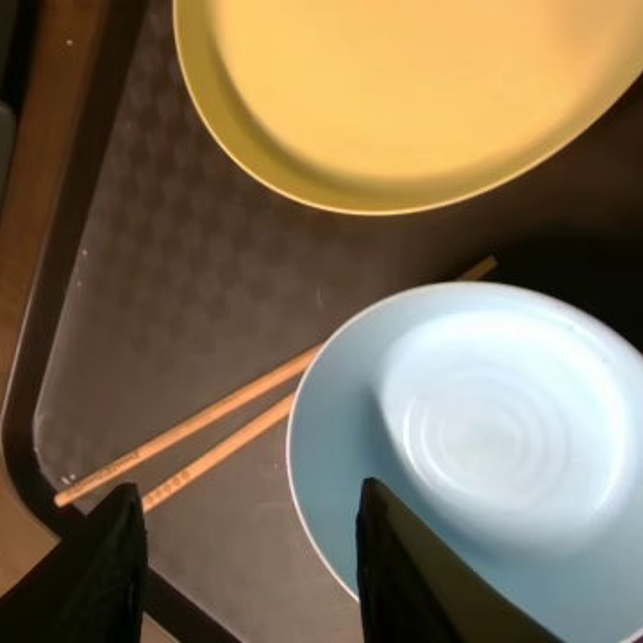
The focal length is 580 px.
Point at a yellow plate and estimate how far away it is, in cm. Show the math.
Location: (390, 104)
Opposite edges: (197, 107), (608, 107)
Apparent size = 608 - 197 = 411 px
Real size ≈ 15.2 cm
Depth = focal length · real size / apparent size = 580 · 15.2 / 411 = 21.5 cm
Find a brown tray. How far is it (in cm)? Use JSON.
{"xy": [202, 275], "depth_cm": 27.5}
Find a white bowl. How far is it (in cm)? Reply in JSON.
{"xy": [481, 400], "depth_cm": 21.4}
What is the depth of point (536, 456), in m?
0.206
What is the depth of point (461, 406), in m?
0.218
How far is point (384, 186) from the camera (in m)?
0.223
